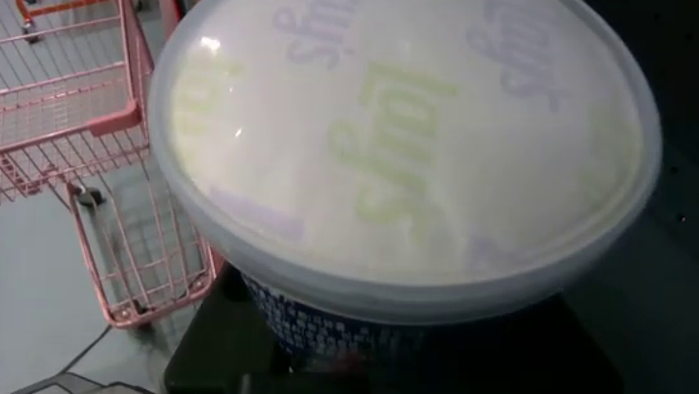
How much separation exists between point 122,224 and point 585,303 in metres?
1.31

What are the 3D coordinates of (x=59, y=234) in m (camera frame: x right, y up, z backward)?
(-0.880, -0.116, -1.246)

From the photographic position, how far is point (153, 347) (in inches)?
41.23

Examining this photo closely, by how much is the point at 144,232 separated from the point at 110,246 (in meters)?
0.10

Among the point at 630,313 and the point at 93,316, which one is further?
the point at 93,316

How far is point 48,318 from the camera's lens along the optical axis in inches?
43.26

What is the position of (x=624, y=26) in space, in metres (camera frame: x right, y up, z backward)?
(0.204, 0.126, -0.317)

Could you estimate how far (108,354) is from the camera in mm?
1040

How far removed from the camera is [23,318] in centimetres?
110.3

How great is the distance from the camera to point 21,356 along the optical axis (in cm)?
104.7

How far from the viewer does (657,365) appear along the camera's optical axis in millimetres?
252

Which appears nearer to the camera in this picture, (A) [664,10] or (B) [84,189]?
(A) [664,10]

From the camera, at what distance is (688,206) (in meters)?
0.30

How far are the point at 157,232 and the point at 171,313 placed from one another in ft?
0.97

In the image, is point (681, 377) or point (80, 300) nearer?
point (681, 377)

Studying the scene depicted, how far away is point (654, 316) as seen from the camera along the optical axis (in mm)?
271

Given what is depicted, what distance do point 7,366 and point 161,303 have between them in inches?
15.73

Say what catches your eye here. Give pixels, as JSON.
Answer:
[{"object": "cart", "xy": [65, 101]}]
